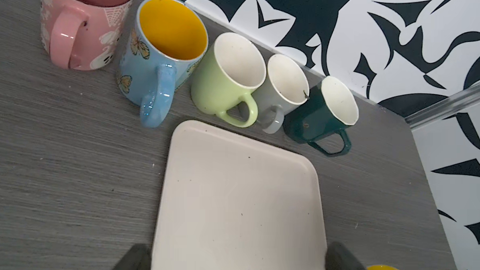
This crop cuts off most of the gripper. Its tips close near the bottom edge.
1. gripper axis vs the handle located at (157, 101): inside 0.04 meters? Yes or no?
no
2. Relative to the hand, does the teal mug located at (328, 113) fall on the left or right?
right
3. if the hand moves 0.3 meters straight ahead, does it still fall short of the handle located at (157, 101)
Yes or no?
no
4. What's the depth to the teal mug located at (328, 113)? Report lengths in meters. Number only.
0.413
